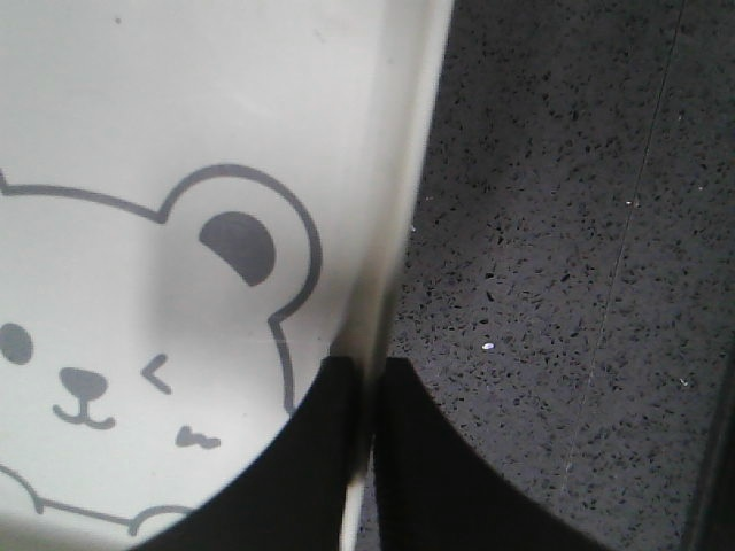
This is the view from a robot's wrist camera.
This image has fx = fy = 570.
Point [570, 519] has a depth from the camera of 25.4 cm.
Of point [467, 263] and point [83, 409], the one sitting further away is point [467, 263].
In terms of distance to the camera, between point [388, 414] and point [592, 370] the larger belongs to point [592, 370].
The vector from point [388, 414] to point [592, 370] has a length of 18.6 cm.
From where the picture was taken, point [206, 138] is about 12.4 cm away.
